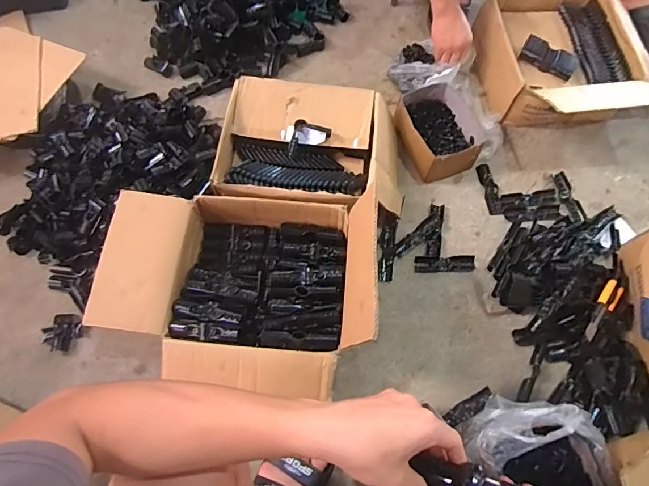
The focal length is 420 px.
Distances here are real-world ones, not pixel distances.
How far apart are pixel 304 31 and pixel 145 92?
1.509 ft

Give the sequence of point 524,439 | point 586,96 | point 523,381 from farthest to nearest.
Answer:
point 586,96 → point 523,381 → point 524,439

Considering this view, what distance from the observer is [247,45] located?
1.094m

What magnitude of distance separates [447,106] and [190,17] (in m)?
0.692

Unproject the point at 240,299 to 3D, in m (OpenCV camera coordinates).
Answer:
(-0.156, 0.105, 0.773)

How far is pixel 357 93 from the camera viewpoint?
931mm

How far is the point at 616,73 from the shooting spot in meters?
1.005

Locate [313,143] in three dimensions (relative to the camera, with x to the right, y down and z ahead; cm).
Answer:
(-2.6, -21.9, 93.7)

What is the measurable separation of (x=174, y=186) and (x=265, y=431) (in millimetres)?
668

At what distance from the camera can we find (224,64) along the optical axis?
3.604 feet

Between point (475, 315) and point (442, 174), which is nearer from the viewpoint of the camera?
point (475, 315)

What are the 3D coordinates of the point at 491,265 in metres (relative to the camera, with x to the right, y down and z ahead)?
(0.358, 0.048, 0.923)

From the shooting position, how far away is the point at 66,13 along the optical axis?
3.957 feet

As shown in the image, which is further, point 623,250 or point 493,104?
point 493,104

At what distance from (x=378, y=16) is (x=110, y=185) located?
87.1cm

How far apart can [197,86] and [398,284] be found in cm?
72.0

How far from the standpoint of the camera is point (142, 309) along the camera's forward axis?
728 mm

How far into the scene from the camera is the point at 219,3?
107.5cm

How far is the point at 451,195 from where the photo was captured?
3.257 feet

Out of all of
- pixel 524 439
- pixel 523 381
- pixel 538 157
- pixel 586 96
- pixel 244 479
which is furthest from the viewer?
pixel 538 157

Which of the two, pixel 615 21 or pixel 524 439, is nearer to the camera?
pixel 524 439

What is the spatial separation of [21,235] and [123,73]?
0.486 metres

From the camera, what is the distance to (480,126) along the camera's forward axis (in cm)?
99.6
